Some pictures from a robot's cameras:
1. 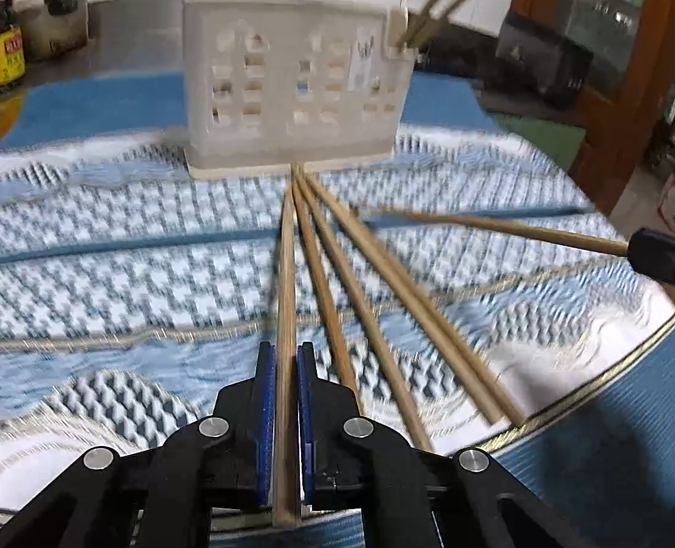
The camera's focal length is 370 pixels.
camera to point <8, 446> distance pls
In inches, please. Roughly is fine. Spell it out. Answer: four inches
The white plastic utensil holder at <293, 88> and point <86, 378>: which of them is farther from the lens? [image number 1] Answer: the white plastic utensil holder at <293, 88>
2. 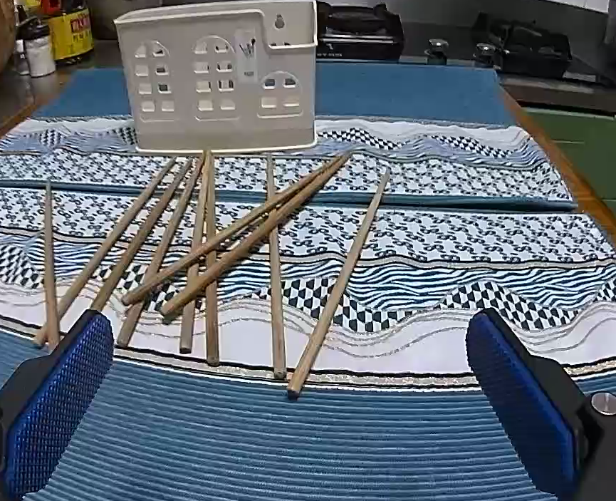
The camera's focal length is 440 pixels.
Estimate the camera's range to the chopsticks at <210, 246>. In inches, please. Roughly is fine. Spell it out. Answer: twelve inches
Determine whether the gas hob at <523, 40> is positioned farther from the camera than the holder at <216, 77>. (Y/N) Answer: Y
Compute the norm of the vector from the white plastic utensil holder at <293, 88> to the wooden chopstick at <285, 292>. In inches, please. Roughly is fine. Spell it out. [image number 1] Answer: six inches
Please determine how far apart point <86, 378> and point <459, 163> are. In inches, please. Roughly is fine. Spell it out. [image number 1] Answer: fifteen inches
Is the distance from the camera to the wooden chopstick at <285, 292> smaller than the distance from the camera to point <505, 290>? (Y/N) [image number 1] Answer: Y
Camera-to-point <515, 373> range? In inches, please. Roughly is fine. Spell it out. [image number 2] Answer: three inches
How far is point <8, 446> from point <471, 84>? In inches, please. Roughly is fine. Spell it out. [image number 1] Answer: forty-one inches
